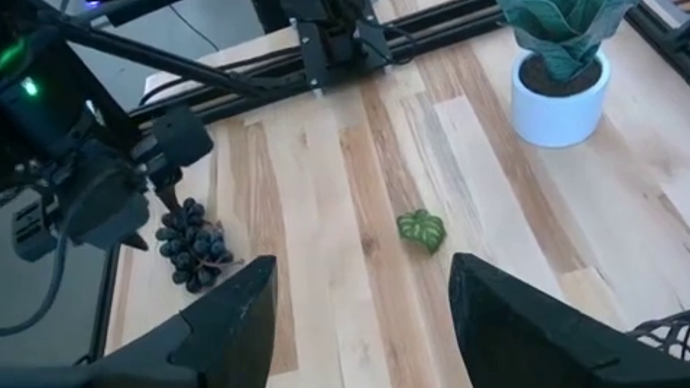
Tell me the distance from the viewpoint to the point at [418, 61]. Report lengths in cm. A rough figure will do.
roughly 69 cm
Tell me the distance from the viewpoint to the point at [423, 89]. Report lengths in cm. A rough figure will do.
roughly 65 cm
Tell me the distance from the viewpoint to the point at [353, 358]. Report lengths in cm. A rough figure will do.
roughly 46 cm
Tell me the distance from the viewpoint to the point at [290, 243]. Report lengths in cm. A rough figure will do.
roughly 56 cm
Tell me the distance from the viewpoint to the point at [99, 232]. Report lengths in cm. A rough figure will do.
roughly 36 cm
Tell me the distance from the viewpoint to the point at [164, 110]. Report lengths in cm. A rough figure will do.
roughly 76 cm
